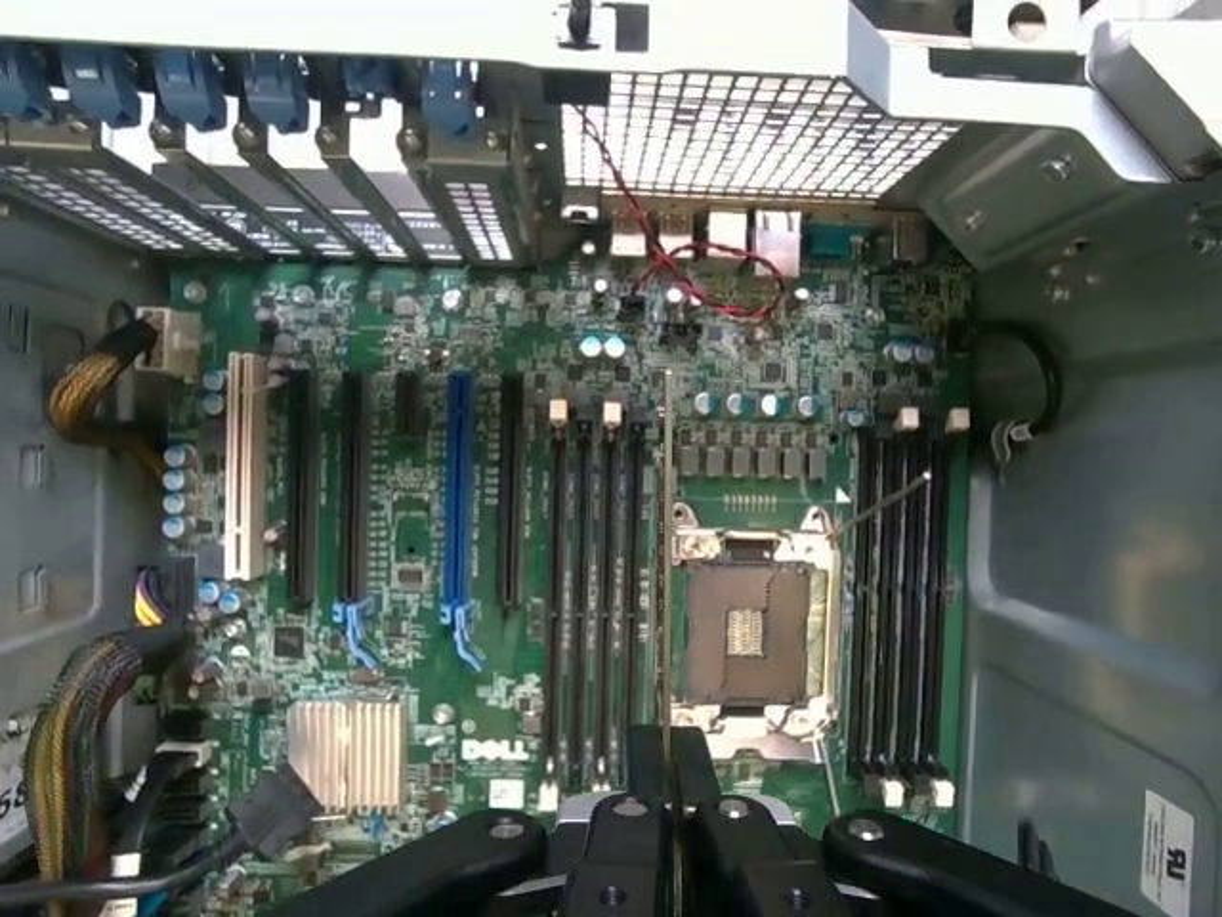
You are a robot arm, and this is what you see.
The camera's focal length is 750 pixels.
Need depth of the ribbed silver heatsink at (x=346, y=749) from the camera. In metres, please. Depth: 0.295 metres.
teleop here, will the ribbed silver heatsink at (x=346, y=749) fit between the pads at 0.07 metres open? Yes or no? Yes.
